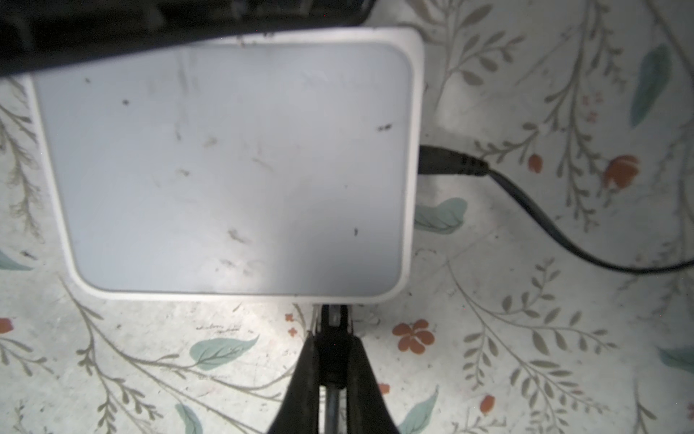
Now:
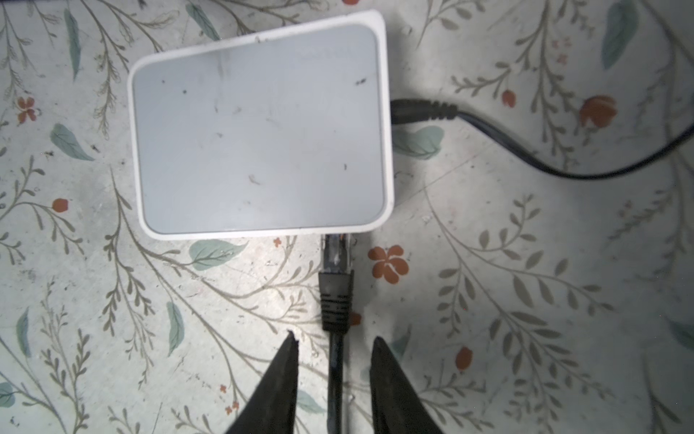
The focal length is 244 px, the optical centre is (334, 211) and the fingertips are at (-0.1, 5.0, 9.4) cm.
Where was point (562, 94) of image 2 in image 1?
[588, 156]
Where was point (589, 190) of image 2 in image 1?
[604, 249]
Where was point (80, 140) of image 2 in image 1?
[2, 247]
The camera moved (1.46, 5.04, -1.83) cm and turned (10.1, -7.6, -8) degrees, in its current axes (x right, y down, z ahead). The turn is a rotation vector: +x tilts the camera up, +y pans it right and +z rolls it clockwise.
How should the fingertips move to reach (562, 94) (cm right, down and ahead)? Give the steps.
Match in image 1: (588, 156)
Lens distortion: small
Without the rotation = (588, 156) rotated by (-10.1, 7.6, 8) degrees = (666, 238)
Parallax in y = 238 - 94 = 144 px
Pixels from centre = 238 - 211 = 27 px
Depth = (focal length · move down - pixels from centre · move ahead) / parallax = (244 · 5.04 - 27 · (-1.83)) / 144 = (1229.76 - (-49.41)) / 144 = 1279.17 / 144 = 8.9 cm
Right of the camera ≈ 8.4 cm
Down from the camera ≈ -4.0 cm
From the fingertips = (right, down, depth) - fingertips = (8.4, -4.0, 8.9) - (-0.1, 5.0, 9.4) = (8.5, -9.0, -0.5) cm
Between the fingers? no
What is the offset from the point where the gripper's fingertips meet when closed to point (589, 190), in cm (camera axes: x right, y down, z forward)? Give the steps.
Match in image 1: (604, 249)
Lens distortion: small
Without the rotation = (604, 249) rotated by (-10.1, 7.6, 8) degrees = (698, 358)
Parallax in y = 358 - 190 = 168 px
Pixels from centre = 358 - 211 = 147 px
Depth = (focal length · move down - pixels from centre · move ahead) / parallax = (244 · 5.04 - 147 · (-1.83)) / 168 = (1229.76 - (-269.01)) / 168 = 1498.77 / 168 = 8.9 cm
Right of the camera = (x - centre x) · depth / focal length = (589 - 334) · 8.9 / 244 = 9.3 cm
Down from the camera = (y - centre y) · depth / focal length = (190 - 211) · 8.9 / 244 = -0.8 cm
From the fingertips = (right, down, depth) - fingertips = (9.3, -0.8, 8.9) - (-0.1, 5.0, 9.4) = (9.4, -5.8, -0.5) cm
Between the fingers? no
